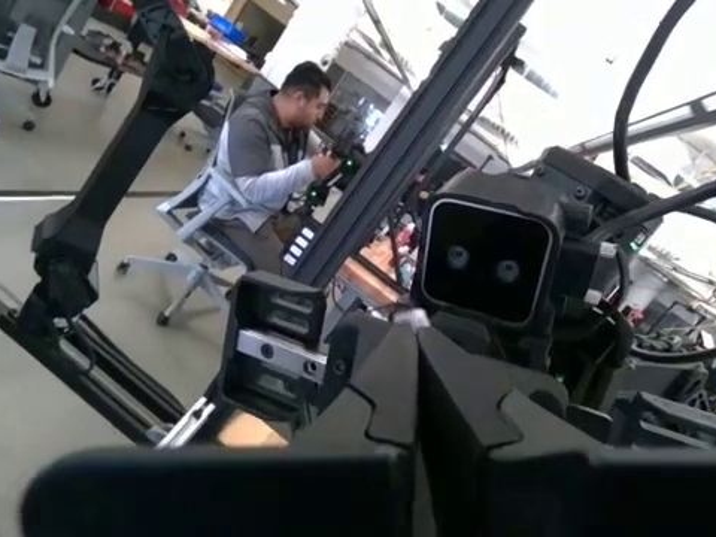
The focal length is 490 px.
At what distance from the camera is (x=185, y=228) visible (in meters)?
2.21

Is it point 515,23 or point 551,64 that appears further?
point 551,64

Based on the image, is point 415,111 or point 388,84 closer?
point 415,111

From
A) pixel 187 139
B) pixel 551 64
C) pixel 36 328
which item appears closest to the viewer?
pixel 36 328

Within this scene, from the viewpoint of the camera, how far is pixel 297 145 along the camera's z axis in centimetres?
226.7

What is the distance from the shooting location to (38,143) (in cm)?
302.5

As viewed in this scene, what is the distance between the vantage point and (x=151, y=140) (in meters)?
0.56

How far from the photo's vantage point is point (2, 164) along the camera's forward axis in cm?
258.4

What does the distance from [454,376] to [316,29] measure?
497.2cm

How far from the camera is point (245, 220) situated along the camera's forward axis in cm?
207.8

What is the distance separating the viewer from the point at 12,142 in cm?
284.7

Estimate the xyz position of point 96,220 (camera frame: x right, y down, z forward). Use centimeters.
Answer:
(-30.7, -5.7, 57.6)

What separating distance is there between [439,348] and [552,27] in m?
4.40

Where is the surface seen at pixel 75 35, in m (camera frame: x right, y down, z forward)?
(-1.743, -1.441, 3.011)

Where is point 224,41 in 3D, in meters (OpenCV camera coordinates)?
(-1.305, -2.230, 4.756)

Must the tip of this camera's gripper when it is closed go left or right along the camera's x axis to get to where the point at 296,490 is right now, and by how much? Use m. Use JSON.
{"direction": "left", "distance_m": 0.018}

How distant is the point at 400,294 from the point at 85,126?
10.384 feet

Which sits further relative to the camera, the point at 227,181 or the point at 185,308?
the point at 185,308

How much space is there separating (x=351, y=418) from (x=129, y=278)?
263.8 centimetres

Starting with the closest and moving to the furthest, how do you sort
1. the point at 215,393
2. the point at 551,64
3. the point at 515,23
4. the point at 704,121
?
the point at 515,23 → the point at 215,393 → the point at 704,121 → the point at 551,64

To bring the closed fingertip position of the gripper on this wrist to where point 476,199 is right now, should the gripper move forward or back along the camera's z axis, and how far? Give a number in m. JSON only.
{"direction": "forward", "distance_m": 0.058}

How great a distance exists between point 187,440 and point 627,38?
4.02 meters

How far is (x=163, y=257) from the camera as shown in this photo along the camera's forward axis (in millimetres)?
2680

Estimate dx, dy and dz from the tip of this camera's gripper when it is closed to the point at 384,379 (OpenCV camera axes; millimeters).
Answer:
(-10, 0, -31)

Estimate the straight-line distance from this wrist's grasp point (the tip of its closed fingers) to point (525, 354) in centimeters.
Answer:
7.6

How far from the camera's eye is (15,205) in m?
2.37

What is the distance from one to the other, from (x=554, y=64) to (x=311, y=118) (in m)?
2.76
